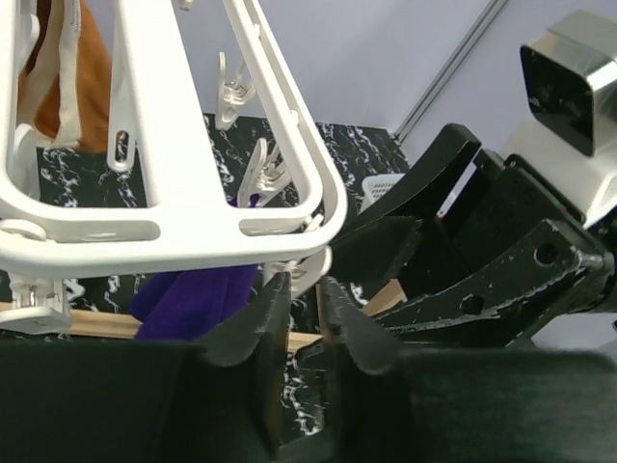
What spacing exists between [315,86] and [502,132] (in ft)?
1.584

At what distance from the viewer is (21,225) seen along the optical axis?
98 mm

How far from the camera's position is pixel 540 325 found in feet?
0.483

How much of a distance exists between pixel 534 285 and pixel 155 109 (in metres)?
0.155

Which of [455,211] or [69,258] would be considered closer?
[69,258]

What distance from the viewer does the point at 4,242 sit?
9.4 cm

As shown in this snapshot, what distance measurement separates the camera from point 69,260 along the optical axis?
0.326ft

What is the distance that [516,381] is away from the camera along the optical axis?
32mm

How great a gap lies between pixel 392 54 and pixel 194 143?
0.928 meters

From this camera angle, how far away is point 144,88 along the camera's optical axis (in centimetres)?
14.7

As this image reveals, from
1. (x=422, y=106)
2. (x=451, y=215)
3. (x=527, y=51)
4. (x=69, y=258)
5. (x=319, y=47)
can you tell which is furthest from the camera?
(x=422, y=106)

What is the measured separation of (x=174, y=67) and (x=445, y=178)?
0.134 meters

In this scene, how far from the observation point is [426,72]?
1033mm

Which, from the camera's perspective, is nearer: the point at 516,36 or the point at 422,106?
the point at 516,36

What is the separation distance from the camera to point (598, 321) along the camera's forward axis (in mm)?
801

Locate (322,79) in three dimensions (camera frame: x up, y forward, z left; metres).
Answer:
(0.381, 0.918, -0.031)

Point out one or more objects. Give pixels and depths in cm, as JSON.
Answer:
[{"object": "white clip peg", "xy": [307, 267], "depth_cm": 19.3}]

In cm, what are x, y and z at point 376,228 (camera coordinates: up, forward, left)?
(0.4, 19.5, -3.4)
